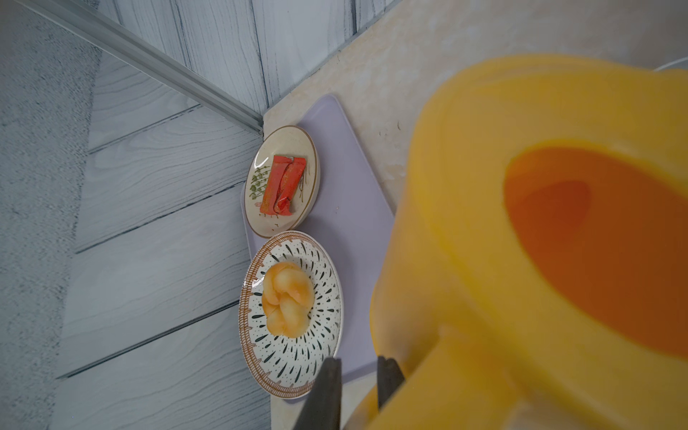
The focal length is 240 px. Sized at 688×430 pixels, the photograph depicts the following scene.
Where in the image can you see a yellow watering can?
(521, 261)

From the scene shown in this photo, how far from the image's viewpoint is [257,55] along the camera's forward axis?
0.420 metres

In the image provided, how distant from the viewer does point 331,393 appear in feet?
0.220

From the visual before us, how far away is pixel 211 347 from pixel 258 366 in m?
0.103

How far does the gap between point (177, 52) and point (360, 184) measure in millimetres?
392

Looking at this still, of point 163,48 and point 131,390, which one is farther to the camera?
point 163,48

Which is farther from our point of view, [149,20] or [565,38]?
[149,20]

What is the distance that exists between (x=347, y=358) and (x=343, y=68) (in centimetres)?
39.4

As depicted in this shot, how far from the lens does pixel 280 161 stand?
1.334 feet

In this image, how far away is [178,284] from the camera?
1.231 ft

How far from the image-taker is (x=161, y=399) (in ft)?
1.112

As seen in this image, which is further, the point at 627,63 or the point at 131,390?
the point at 131,390

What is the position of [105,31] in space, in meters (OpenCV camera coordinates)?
(-0.360, -0.270, 0.353)

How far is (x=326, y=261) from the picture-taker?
31.0 cm

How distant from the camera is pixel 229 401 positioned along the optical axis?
0.388m

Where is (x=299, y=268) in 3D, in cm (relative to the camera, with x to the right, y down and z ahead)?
(-7.4, 5.5, 34.4)

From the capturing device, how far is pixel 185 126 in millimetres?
430

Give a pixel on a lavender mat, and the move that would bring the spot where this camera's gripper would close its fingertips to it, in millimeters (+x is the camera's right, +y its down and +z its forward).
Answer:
(354, 208), offset (3, -75, 227)
